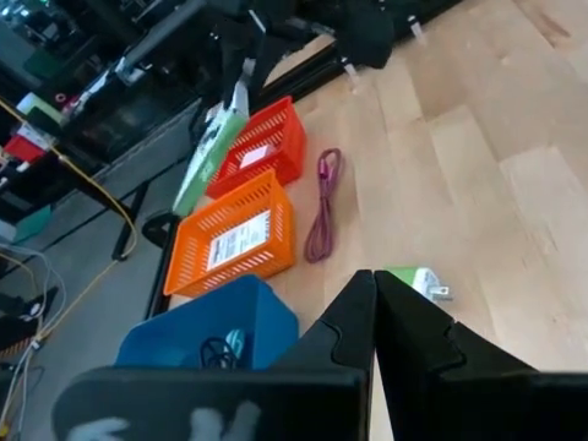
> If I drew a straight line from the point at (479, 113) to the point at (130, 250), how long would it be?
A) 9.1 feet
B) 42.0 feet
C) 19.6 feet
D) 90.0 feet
A
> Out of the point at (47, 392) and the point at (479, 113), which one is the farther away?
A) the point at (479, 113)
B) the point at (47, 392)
B
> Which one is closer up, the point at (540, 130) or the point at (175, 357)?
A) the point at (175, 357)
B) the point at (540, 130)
B
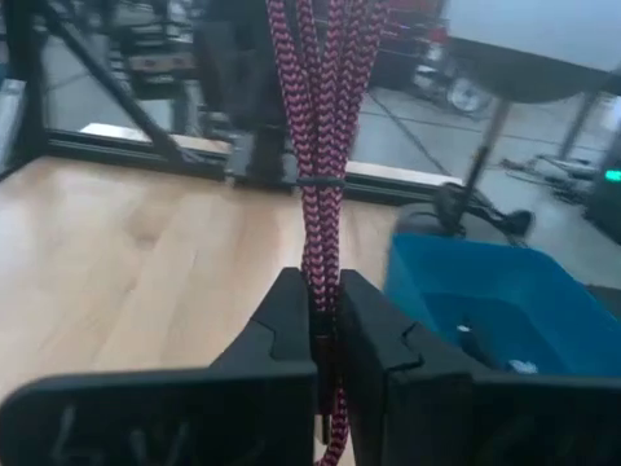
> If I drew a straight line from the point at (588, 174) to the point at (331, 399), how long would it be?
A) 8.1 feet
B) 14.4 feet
B
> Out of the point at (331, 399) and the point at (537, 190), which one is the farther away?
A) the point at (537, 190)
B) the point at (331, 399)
A
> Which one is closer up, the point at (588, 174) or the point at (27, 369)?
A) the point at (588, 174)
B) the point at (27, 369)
B
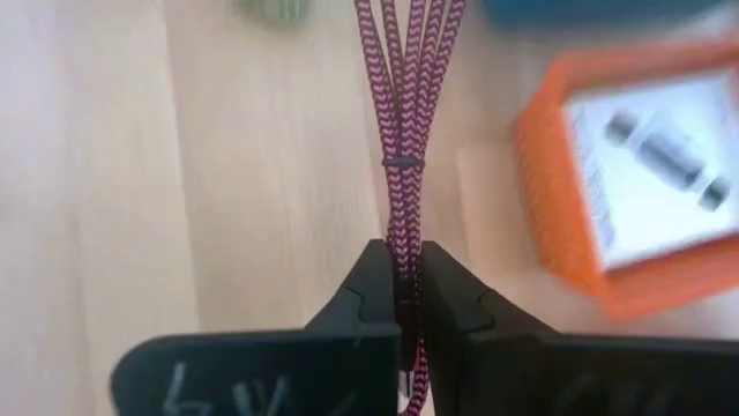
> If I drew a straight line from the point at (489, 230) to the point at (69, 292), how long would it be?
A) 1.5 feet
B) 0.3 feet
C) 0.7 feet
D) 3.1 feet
C
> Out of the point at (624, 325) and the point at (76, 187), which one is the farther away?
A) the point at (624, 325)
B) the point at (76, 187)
A
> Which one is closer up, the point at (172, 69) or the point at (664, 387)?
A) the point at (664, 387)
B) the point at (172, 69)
A
